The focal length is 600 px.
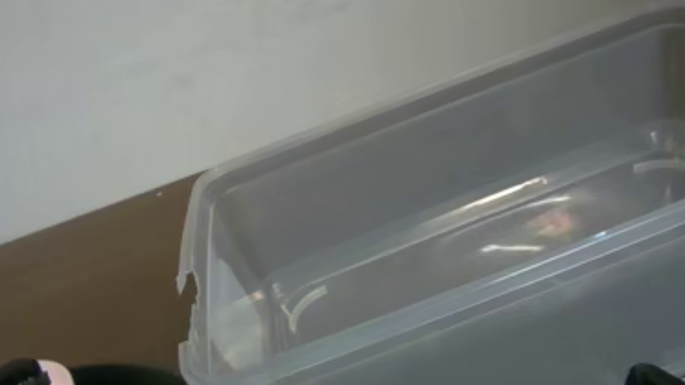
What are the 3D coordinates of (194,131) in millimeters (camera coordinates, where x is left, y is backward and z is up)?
(154, -617, 63)

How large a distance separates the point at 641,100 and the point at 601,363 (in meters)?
0.219

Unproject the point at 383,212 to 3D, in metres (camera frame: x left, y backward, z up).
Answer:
(-0.027, -0.395, -0.013)

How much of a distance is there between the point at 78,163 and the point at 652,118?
529mm

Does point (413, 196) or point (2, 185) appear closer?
point (413, 196)

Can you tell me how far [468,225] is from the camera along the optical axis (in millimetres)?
408

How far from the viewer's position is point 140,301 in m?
0.463

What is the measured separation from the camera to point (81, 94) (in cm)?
58.2

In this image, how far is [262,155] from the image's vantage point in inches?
14.12

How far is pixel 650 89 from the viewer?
39.8 cm

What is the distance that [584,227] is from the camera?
14.79 inches

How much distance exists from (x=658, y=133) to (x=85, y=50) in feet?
1.631

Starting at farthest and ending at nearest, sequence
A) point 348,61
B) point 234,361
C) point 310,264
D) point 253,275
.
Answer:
point 348,61 > point 310,264 > point 253,275 > point 234,361

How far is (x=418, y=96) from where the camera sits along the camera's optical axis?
14.45 inches

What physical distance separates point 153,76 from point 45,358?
0.281 m

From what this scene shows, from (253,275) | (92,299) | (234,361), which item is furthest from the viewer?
(92,299)

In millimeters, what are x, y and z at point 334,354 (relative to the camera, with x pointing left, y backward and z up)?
(3, -206, -55)

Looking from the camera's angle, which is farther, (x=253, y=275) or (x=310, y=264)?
(x=310, y=264)

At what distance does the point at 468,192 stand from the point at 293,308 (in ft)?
0.456

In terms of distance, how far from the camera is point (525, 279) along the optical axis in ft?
0.682

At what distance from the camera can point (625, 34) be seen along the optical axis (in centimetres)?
37.6

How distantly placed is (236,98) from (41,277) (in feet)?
0.825
